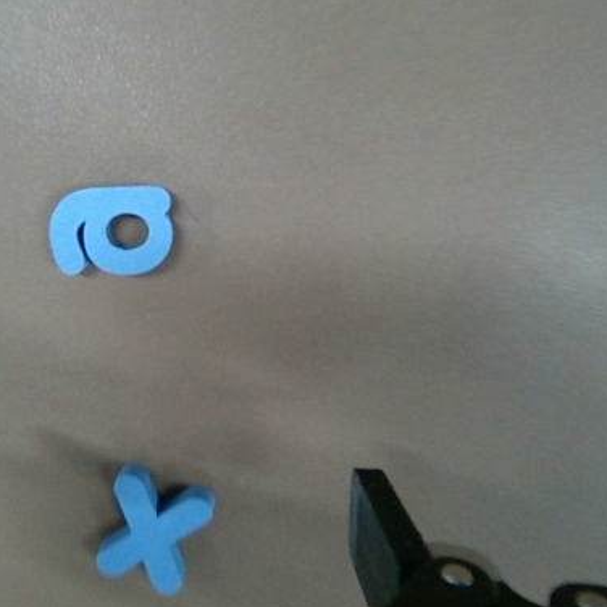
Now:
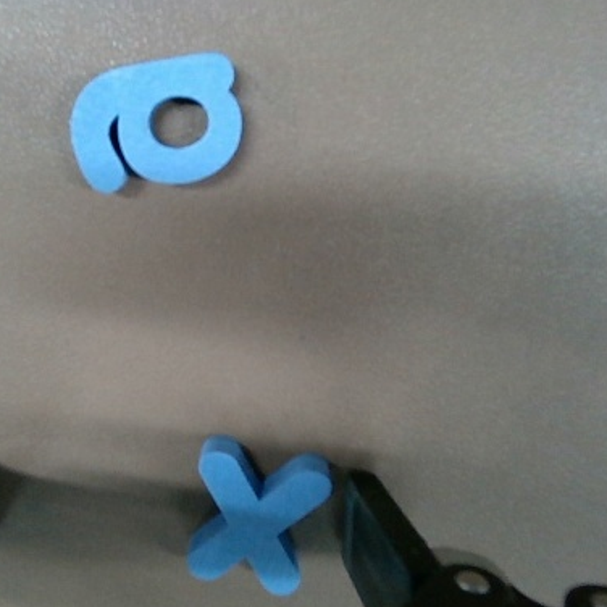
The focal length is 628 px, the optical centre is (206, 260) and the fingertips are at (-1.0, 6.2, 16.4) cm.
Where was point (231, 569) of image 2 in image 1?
[130, 568]
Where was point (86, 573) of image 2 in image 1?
[19, 560]
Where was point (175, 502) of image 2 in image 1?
[93, 509]
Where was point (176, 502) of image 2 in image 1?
[94, 509]
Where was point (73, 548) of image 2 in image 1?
[11, 537]
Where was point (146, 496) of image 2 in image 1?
[72, 503]
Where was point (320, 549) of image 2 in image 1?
[202, 562]
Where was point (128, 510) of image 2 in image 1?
[57, 513]
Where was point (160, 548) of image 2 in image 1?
[77, 545]
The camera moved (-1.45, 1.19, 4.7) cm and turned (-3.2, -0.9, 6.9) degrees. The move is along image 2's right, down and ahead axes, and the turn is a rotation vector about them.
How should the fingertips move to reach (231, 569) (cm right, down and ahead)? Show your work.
Match in image 1: (130, 568)
Lens distortion: small
With the camera's turn undone = (130, 568) rotated by (3.2, 0.9, -6.9) degrees = (176, 531)
Disparity in x = 176 - 231 = -55 px
Pixels from centre = 176 - 206 = -30 px
Depth = (focal length * move right - pixels from centre * move ahead) / disparity = (628 * (-1.45) - (-30) * 4.7) / (-55) = (-910.6 - (-141)) / (-55) = -769.6 / (-55) = 14.0 cm
Right of the camera = (x - centre x) * depth / focal length = (231 - 206) * 14.0 / 628 = 0.6 cm
Down from the camera = (y - centre y) * depth / focal length = (569 - 260) * 14.0 / 628 = 6.9 cm
From the fingertips = (right, down, depth) - fingertips = (0.6, 6.9, 14.0) - (-1.0, 6.2, 16.4) = (1.6, 0.7, -2.4) cm
Is that point where the fingertips would close? yes
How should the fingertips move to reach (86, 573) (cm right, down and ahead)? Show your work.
Match in image 1: (19, 560)
Lens distortion: small
With the camera's turn undone = (19, 560) rotated by (3.2, 0.9, -6.9) degrees = (68, 536)
Disparity in y = 536 - 573 = -37 px
Pixels from centre = 536 - 260 = 276 px
Depth = (focal length * move down - pixels from centre * move ahead) / disparity = (628 * 1.19 - 276 * 4.7) / (-37) = (747.32 - 1297.2) / (-37) = -549.88 / (-37) = 14.9 cm
Right of the camera = (x - centre x) * depth / focal length = (86 - 206) * 14.9 / 628 = -2.8 cm
Down from the camera = (y - centre y) * depth / focal length = (573 - 260) * 14.9 / 628 = 7.4 cm
From the fingertips = (right, down, depth) - fingertips = (-2.8, 7.4, 14.9) - (-1.0, 6.2, 16.4) = (-1.8, 1.2, -1.5) cm
Is that point where the fingertips would close? maybe
